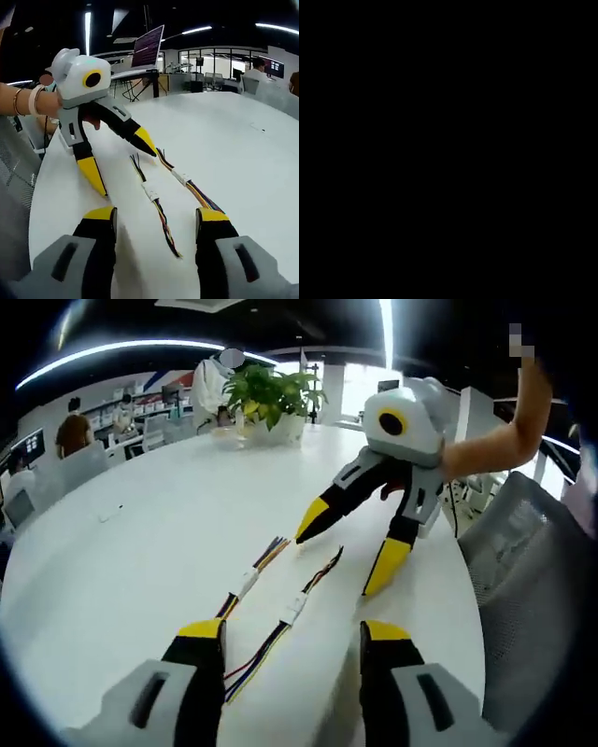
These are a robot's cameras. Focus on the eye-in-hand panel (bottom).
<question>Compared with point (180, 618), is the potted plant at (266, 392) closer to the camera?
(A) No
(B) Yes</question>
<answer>(A) No</answer>
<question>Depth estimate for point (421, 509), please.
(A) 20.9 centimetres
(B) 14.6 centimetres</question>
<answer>(B) 14.6 centimetres</answer>
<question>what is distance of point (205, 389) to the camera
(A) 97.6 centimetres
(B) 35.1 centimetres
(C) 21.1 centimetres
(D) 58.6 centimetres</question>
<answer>(A) 97.6 centimetres</answer>
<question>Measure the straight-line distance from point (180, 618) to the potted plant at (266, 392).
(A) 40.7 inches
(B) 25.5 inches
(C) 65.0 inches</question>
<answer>(B) 25.5 inches</answer>
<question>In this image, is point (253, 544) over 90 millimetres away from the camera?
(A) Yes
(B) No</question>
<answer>(A) Yes</answer>
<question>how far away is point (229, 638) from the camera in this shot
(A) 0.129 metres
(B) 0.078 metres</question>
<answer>(A) 0.129 metres</answer>
